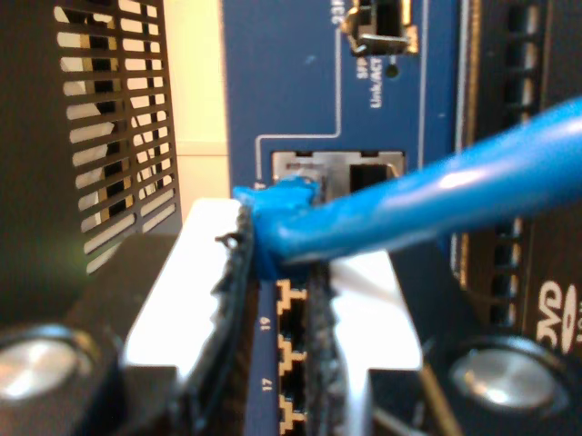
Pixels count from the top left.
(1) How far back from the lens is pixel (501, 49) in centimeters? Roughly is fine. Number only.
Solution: 10
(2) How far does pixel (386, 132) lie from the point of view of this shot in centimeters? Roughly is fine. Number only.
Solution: 12
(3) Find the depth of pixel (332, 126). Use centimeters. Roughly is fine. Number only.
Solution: 12
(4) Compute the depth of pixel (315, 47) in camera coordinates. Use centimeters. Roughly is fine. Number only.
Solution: 11
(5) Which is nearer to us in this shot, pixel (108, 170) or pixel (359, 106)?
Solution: pixel (359, 106)
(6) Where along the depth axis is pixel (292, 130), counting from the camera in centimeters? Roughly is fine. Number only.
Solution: 12
